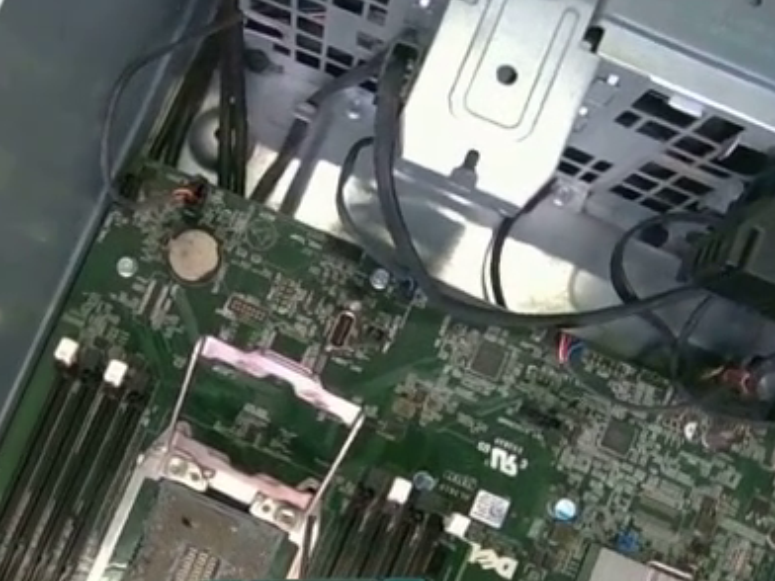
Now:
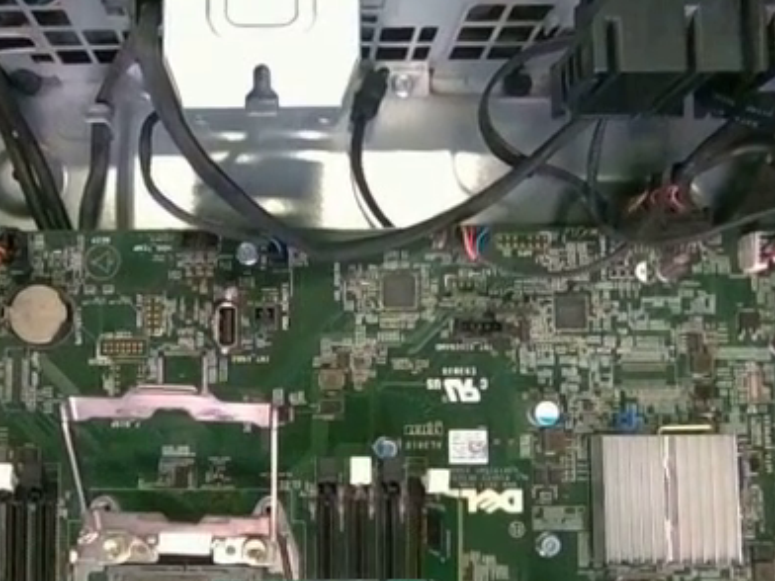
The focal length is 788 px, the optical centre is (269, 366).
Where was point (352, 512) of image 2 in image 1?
[376, 521]
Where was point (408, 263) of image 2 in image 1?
[504, 342]
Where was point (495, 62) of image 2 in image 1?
[645, 209]
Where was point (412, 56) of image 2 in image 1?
[580, 176]
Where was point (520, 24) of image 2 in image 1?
[680, 191]
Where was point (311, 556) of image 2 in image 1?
[328, 542]
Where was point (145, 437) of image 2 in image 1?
[235, 389]
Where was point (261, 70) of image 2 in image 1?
[474, 154]
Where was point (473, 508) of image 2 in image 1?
[472, 560]
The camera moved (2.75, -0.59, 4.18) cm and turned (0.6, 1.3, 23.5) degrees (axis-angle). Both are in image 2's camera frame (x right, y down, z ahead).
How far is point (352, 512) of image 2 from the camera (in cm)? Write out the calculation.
Same point in image 1: (376, 521)
Lens distortion: small
Without the rotation = (376, 521) rotated by (-0.6, -1.3, -23.5) degrees = (413, 477)
Parallax in x = 413 - 352 = 61 px
Pixels from centre = 413 - 269 = 144 px
Depth = (focal length * move right - pixels from centre * move ahead) / parallax = (788 * 2.75 - 144 * 4.18) / 61 = (2167 - 601.92) / 61 = 1565.08 / 61 = 25.7 cm
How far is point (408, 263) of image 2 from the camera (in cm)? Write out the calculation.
Same point in image 1: (504, 342)
Lens distortion: small
Without the rotation = (504, 342) rotated by (-0.6, -1.3, -23.5) degrees = (458, 263)
Parallax in x = 458 - 408 = 50 px
Pixels from centre = 458 - 269 = 189 px
Depth = (focal length * move right - pixels from centre * move ahead) / parallax = (788 * 2.75 - 189 * 4.18) / 50 = (2167 - 790.02) / 50 = 1376.98 / 50 = 27.5 cm
